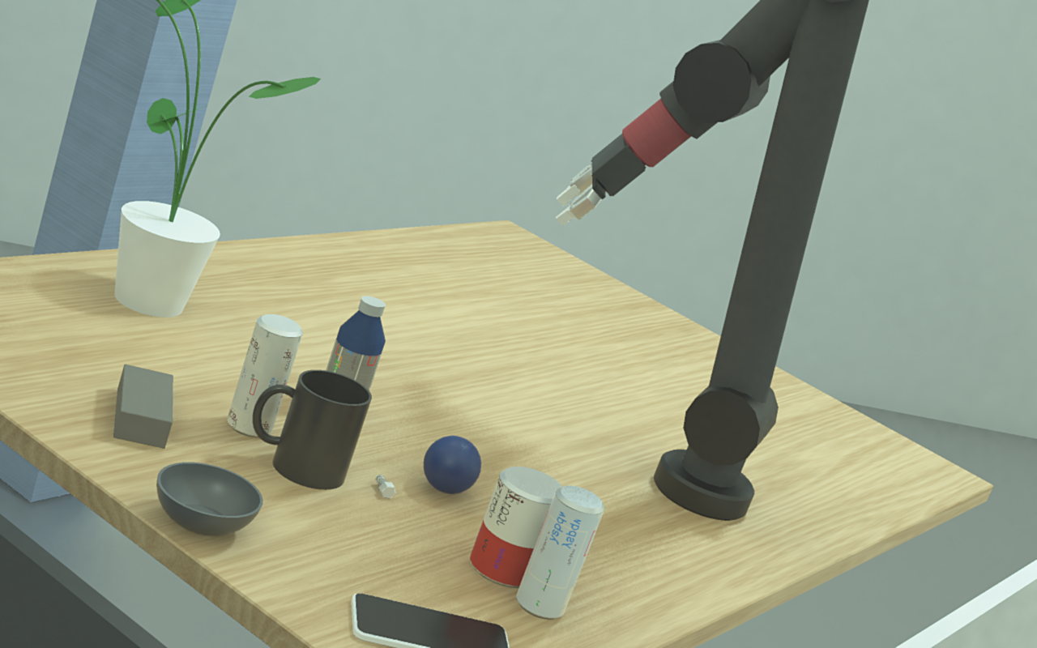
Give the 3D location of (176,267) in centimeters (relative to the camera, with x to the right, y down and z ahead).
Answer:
(-42.5, -7.0, 215.8)

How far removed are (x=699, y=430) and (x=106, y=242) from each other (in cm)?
135.3

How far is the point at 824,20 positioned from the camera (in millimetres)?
2019

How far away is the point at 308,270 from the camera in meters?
2.530

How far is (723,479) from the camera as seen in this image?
218.7 centimetres

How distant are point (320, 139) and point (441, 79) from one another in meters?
0.354

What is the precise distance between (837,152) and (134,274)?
10.518ft

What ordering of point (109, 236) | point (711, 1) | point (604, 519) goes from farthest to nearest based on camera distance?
point (711, 1), point (109, 236), point (604, 519)

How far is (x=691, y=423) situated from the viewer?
216.1 centimetres

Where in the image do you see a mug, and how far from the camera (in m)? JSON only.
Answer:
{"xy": [317, 428], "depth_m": 1.870}

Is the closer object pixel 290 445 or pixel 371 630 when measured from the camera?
pixel 371 630

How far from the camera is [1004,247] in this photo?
5.346 meters

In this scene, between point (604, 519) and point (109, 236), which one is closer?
point (604, 519)

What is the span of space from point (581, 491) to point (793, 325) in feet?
11.572

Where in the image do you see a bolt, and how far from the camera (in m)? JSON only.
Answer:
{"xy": [385, 487], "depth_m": 1.926}

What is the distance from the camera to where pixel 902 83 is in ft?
16.358

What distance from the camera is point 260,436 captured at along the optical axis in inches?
75.11

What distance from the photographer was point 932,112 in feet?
16.598

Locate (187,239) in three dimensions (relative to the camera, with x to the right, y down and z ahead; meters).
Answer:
(-0.409, -0.105, 2.150)
